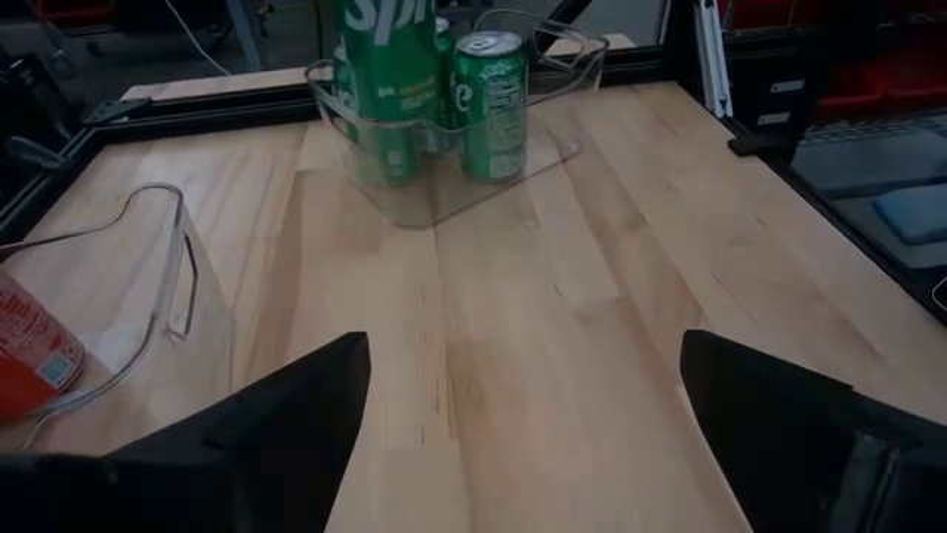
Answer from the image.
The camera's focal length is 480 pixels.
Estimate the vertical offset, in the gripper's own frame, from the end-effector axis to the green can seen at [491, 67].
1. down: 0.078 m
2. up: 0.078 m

2.

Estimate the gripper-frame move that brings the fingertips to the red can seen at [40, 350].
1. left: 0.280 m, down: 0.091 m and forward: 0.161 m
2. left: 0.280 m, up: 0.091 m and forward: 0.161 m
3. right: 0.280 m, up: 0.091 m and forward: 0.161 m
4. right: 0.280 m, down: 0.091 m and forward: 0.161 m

1.

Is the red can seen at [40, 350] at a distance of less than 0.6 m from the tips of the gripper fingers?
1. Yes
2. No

1.

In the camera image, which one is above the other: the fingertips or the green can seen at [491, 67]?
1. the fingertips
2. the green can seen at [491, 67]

2.

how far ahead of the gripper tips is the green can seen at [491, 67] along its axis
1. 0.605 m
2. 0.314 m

2.

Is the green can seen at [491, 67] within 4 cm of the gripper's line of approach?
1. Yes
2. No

2.

